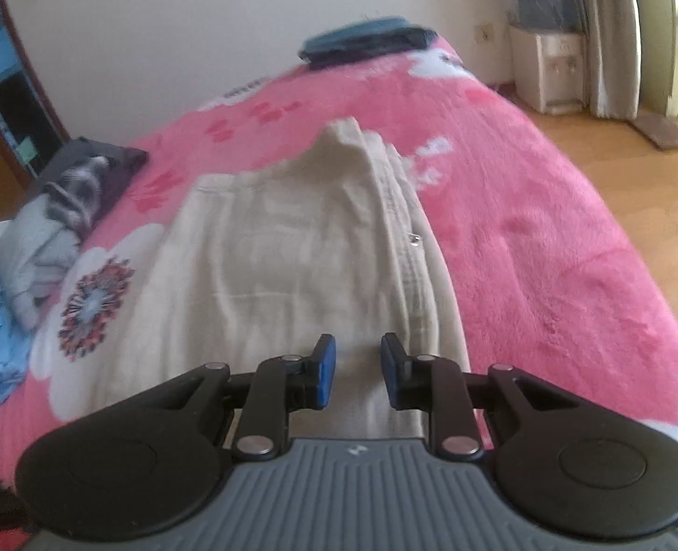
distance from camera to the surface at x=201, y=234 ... 25.8 centimeters
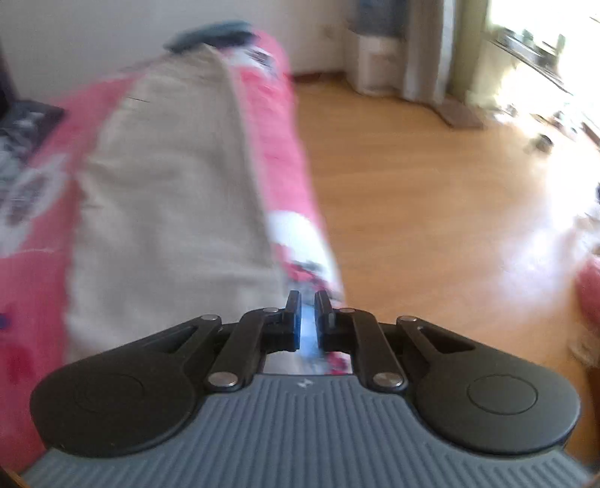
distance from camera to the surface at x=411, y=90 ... 130.5 centimeters
